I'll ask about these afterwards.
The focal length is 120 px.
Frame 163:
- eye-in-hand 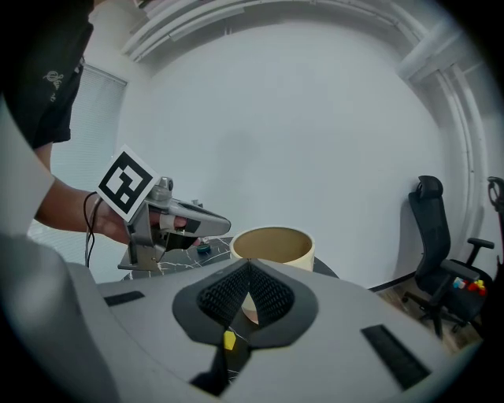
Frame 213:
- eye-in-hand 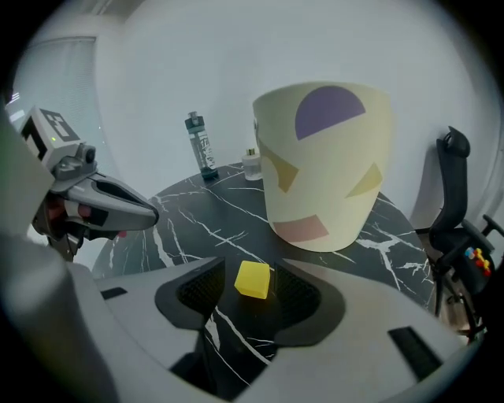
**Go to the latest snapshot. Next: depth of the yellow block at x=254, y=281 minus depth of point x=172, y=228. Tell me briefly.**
I'd say -0.129 metres.

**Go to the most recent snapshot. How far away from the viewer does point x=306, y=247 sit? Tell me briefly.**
It's roughly 0.151 metres from the lens.

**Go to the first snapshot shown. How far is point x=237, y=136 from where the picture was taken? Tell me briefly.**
0.718 metres from the camera.

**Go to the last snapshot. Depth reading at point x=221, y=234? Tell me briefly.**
Maybe 0.206 metres.

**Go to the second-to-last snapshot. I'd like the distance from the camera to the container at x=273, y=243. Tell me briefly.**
0.326 metres or so.

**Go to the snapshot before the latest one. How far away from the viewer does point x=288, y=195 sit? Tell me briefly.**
About 0.700 metres from the camera.

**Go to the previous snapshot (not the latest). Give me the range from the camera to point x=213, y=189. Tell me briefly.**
The depth is 0.789 metres.

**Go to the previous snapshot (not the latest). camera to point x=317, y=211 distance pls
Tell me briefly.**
Roughly 0.670 metres.

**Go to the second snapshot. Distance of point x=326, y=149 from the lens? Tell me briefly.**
The camera is 0.079 metres from point x=326, y=149.

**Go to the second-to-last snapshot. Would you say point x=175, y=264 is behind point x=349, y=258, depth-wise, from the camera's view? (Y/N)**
N.

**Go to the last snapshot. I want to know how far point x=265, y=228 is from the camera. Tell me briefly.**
Depth: 0.203 metres.

